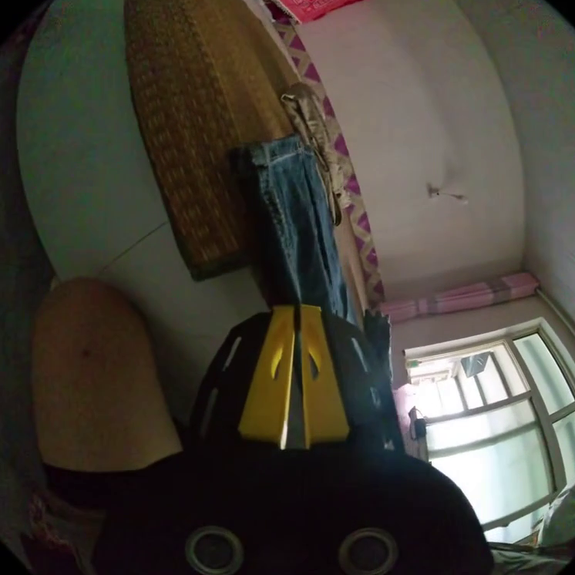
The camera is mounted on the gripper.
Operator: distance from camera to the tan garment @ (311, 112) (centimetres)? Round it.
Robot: about 42 centimetres
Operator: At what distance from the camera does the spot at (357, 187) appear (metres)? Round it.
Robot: about 2.15 metres
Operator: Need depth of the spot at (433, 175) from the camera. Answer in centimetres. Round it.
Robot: about 182 centimetres
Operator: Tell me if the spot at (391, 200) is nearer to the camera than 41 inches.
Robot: nope
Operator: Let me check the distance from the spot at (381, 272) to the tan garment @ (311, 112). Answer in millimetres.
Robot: about 2378 millimetres
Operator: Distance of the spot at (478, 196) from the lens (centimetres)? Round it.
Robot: about 172 centimetres
